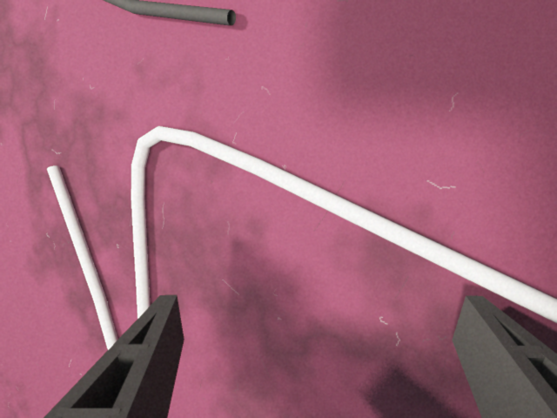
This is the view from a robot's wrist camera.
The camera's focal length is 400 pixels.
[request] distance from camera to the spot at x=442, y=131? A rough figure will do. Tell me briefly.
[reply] Approximately 10 centimeters.
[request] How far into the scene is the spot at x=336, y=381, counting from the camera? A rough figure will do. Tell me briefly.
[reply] It's 12 centimeters away.
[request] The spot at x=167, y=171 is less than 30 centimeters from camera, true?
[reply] yep
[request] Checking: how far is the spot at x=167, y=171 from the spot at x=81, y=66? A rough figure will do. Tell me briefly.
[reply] Straight line: 6 centimeters.
